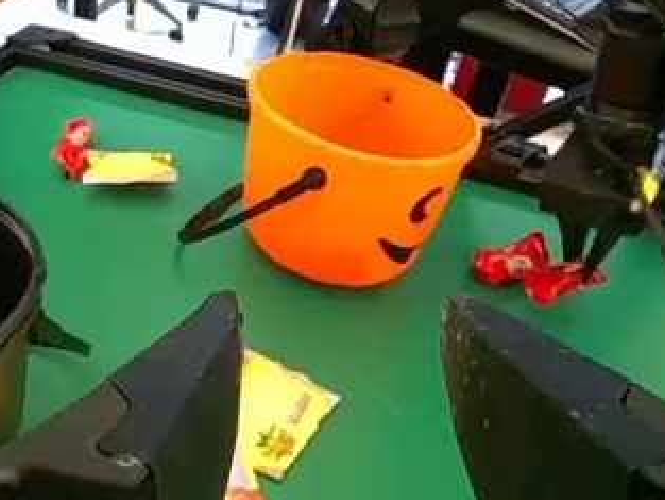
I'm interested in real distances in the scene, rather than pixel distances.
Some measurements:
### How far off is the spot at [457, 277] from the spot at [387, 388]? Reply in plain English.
154mm

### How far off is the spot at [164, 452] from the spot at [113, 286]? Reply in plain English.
448mm

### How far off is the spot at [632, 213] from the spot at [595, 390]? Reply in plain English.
471mm

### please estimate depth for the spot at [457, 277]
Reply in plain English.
Roughly 596mm from the viewpoint.

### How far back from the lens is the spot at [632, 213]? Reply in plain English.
Depth: 508mm.

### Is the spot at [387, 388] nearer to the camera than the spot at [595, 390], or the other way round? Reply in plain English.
Closer: the spot at [595, 390]

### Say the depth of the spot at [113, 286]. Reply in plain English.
It's about 487mm away.

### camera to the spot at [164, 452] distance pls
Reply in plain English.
62mm from the camera.

